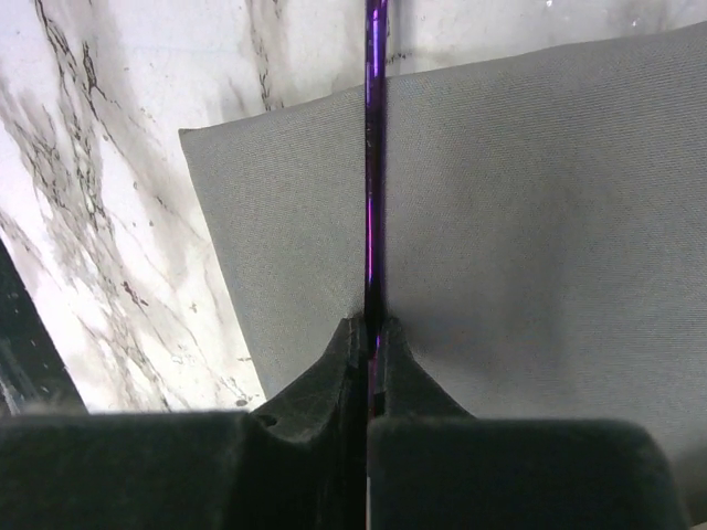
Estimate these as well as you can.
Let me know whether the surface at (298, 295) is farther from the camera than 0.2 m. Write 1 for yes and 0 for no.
0
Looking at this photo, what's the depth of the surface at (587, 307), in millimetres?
116 mm
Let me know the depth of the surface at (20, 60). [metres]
0.184 m
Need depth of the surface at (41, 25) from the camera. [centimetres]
17.3 cm
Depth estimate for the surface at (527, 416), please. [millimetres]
135 mm
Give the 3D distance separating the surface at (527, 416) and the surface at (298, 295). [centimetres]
7.7 cm
